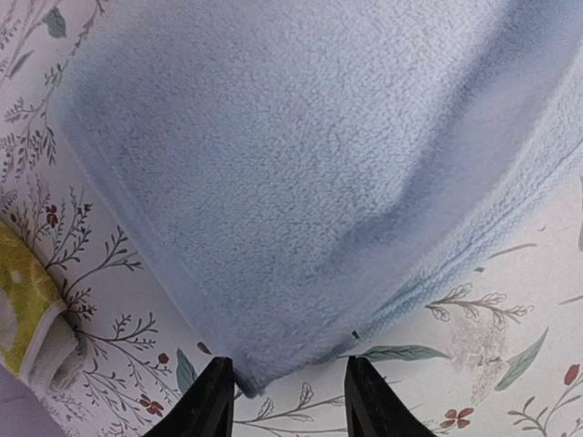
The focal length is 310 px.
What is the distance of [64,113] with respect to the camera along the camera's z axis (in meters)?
0.127

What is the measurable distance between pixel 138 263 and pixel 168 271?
0.018m

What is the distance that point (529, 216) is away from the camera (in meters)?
0.079

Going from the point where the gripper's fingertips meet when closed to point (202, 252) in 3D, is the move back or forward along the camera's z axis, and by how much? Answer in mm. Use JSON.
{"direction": "forward", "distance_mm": 19}

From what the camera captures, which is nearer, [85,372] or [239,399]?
[239,399]

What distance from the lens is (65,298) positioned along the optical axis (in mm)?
155

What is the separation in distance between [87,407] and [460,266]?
278 millimetres

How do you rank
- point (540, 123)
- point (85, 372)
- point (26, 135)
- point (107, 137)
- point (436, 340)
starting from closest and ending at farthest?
point (540, 123)
point (436, 340)
point (107, 137)
point (26, 135)
point (85, 372)

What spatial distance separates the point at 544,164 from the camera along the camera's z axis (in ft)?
0.242

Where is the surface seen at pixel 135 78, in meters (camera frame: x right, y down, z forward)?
(-0.063, -0.056, 0.109)

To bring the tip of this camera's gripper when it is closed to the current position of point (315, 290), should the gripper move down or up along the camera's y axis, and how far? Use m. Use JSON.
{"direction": "up", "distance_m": 0.026}

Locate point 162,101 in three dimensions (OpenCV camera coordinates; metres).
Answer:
(-0.048, -0.043, 0.107)

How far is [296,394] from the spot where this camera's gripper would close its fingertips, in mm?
34

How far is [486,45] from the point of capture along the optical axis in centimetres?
7.4

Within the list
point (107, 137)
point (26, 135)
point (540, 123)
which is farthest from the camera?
point (26, 135)

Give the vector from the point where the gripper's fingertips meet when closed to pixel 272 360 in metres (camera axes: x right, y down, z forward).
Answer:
(-0.006, 0.005, 0.017)

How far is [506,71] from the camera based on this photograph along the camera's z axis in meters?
0.073

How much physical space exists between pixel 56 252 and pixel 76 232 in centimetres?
3.1

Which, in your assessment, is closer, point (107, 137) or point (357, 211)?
point (357, 211)

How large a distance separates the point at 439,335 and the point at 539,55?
0.332ft

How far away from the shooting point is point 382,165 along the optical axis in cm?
8.9

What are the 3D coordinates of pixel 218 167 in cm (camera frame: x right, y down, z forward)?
(-2.4, -1.6, 10.4)

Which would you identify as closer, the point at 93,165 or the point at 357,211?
the point at 357,211

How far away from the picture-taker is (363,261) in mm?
96

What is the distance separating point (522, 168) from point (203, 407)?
4.42 inches

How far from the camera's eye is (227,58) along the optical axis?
0.096 meters
